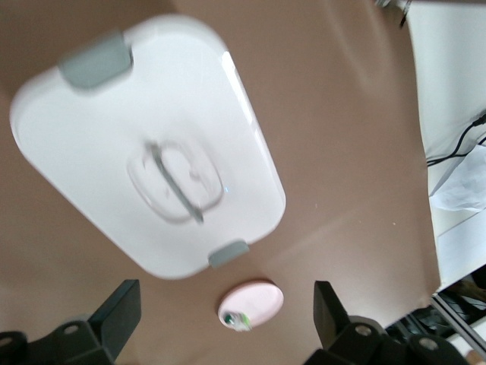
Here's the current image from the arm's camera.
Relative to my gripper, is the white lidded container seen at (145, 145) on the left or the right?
left
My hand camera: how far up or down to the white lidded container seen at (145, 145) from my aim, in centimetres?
9.2 up
